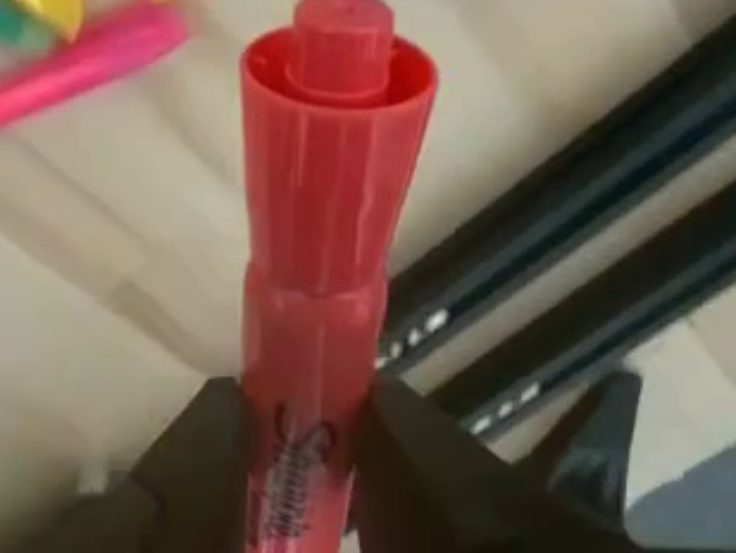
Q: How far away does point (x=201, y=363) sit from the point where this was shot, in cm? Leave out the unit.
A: 26.6
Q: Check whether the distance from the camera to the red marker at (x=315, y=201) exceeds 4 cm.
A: Yes.
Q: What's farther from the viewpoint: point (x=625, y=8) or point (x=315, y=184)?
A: point (x=625, y=8)
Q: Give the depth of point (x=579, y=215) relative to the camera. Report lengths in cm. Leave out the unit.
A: 25.4
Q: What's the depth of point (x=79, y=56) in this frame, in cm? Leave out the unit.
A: 18.7
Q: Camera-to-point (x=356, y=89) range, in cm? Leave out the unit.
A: 7.4
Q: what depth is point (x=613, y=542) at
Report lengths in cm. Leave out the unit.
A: 6.8
